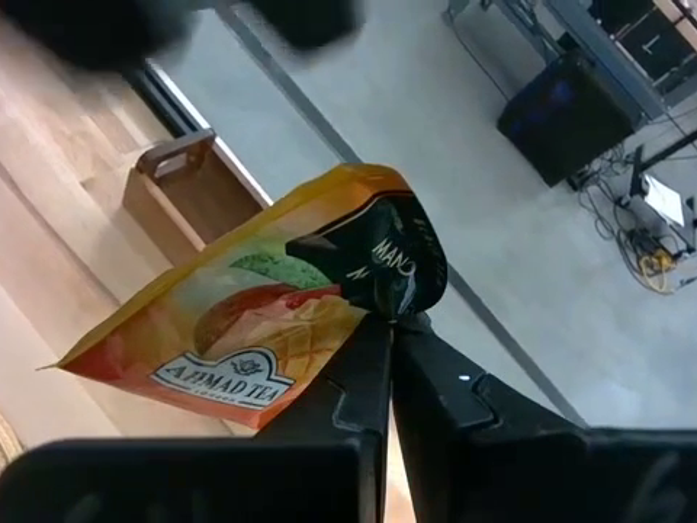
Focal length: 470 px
**How far back from the lens is the spot at pixel (x=82, y=157)? No need to be exact.**
about 39 cm

**Tell which is farther away: the spot at pixel (x=603, y=103) or the spot at pixel (x=684, y=176).**
the spot at pixel (x=684, y=176)

**farther from camera: the spot at pixel (x=584, y=253) or the spot at pixel (x=118, y=223)?**
the spot at pixel (x=584, y=253)

**Now find how far the spot at pixel (x=584, y=253) is from the spot at pixel (x=118, y=223). No need to be exact.**
about 243 cm

**Less than 560 cm between the lens and the spot at pixel (x=609, y=268)? Reply YES or NO.**
YES

**At what distance from the camera does the spot at pixel (x=664, y=102) appear? No need to be exact.**
about 226 cm

**How far off is the spot at pixel (x=603, y=103) from the spot at pixel (x=609, y=268)? No need to be exact.**
about 83 cm

